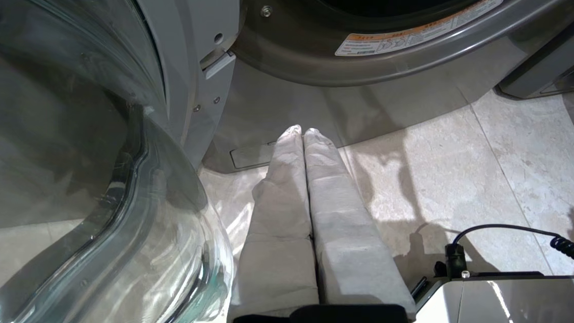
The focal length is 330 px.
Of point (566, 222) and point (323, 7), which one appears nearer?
point (323, 7)

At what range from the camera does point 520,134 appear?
0.807m

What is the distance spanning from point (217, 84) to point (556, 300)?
0.508m

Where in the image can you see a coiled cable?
[572, 249]

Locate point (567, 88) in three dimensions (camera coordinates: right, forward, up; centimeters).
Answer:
(66.4, 81.4, 17.4)

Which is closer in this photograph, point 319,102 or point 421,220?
point 319,102

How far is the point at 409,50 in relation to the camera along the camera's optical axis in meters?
0.487

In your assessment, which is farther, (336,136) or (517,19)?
(336,136)

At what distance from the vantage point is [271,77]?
0.398m

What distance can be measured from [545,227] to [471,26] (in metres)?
0.512

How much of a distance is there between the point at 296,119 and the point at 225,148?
0.458 ft

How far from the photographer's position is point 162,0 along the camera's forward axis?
0.165m

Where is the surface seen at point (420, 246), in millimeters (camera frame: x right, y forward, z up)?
(279, 709, -179)

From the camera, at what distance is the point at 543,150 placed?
31.38 inches

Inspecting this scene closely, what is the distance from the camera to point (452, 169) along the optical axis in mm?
768

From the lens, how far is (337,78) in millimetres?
458

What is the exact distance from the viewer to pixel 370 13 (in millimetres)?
409

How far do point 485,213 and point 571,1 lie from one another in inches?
16.72
